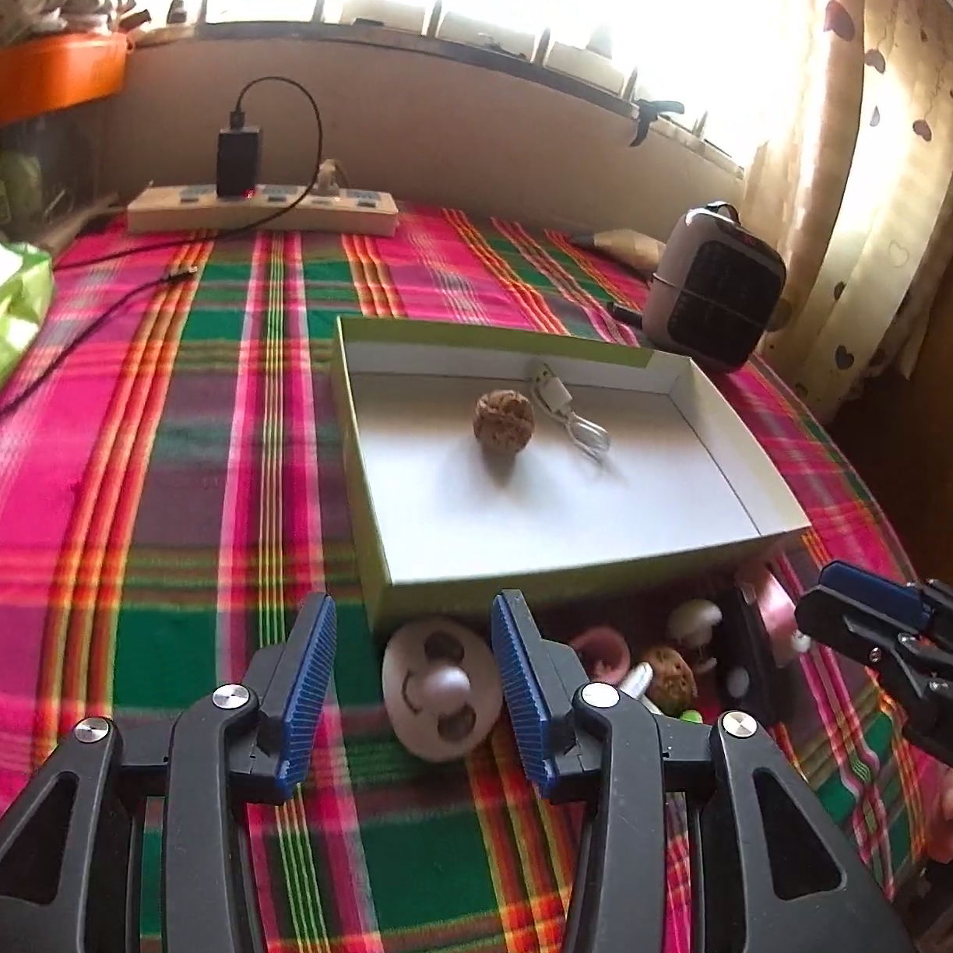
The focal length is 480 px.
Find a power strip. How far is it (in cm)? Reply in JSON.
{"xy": [184, 207], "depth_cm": 34.2}
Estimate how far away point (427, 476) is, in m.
0.208
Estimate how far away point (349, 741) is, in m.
0.131
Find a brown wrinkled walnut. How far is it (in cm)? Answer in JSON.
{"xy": [504, 414], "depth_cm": 20.9}
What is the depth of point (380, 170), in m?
0.498
